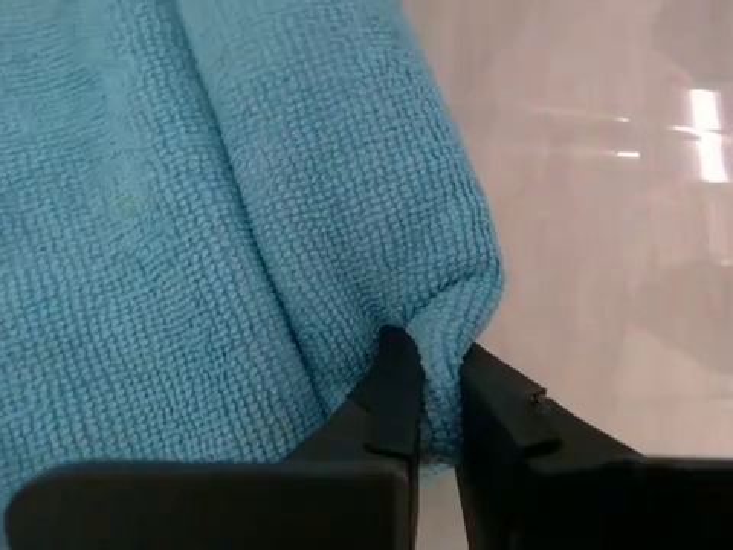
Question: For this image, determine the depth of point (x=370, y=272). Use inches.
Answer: 4.3

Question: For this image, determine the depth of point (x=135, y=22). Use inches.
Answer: 4.8

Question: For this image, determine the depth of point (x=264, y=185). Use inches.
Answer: 4.5

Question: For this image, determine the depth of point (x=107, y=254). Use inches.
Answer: 4.4

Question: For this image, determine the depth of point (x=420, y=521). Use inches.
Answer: 4.3

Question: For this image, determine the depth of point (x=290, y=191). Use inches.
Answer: 4.4

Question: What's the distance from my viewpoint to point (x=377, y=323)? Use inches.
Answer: 4.3

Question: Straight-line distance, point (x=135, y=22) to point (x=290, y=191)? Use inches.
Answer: 2.3

